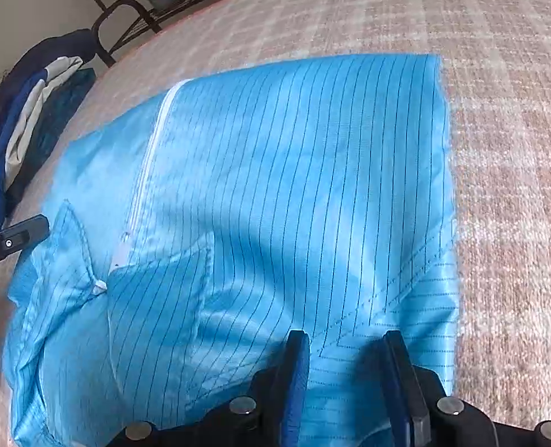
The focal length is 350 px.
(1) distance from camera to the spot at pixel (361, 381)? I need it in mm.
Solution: 106
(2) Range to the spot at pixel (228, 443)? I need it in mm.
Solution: 63
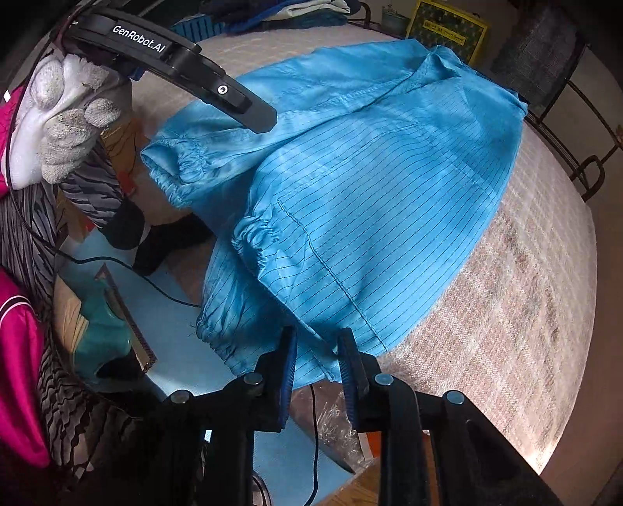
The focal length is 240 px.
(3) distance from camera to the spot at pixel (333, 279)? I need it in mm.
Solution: 138
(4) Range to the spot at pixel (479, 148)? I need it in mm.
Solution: 192
